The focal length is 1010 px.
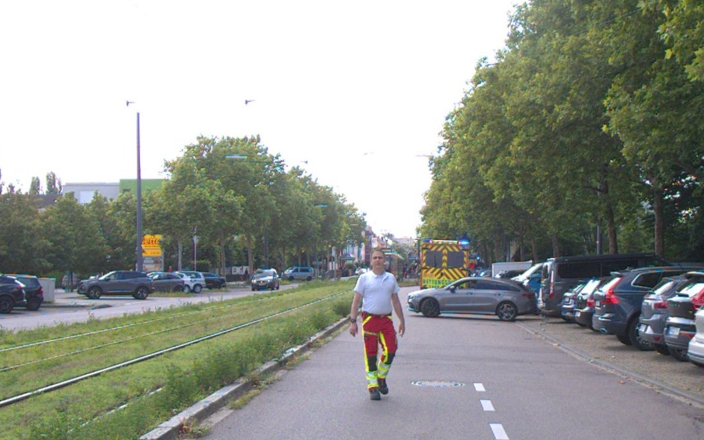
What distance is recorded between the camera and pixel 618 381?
47.7 ft

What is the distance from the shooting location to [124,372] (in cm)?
1485

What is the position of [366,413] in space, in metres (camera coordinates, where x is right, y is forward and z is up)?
(0.16, 10.69, -1.97)

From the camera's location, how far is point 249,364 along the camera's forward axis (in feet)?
45.0

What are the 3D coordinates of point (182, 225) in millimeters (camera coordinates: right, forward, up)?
(-12334, 74025, -401)

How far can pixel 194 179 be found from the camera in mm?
77178

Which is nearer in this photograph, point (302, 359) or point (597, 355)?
point (302, 359)

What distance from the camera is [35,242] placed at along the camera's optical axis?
60.8 m

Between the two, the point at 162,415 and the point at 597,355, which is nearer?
the point at 162,415

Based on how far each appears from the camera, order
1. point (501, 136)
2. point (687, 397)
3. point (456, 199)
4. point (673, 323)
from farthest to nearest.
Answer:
point (456, 199) > point (501, 136) > point (673, 323) > point (687, 397)

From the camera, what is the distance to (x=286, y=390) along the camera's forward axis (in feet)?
42.1

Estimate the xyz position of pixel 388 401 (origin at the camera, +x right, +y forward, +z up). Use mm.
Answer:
(428, 11827, -2041)

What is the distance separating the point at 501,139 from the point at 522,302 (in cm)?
611

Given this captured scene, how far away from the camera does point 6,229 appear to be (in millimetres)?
57783

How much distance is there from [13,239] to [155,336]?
3823 centimetres

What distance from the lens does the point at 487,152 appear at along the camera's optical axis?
38.5 m

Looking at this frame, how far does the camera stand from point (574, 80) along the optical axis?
26574 mm

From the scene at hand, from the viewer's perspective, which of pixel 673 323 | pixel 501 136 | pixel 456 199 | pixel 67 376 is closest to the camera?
pixel 67 376

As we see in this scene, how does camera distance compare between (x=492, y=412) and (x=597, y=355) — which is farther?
(x=597, y=355)

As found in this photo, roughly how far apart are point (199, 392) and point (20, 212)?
53.5 m

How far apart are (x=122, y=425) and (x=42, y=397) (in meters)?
3.50

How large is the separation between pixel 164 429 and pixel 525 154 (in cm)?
2624

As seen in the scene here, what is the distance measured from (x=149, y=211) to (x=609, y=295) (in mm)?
56113
